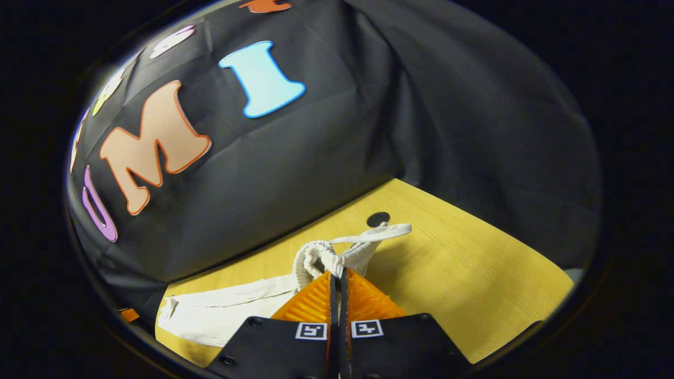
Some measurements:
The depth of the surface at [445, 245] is 20 cm.
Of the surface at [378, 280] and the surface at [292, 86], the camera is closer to the surface at [378, 280].
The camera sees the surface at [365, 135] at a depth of 41 cm.
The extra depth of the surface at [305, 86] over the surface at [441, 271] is 16 cm.
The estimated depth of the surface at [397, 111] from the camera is 43 cm.
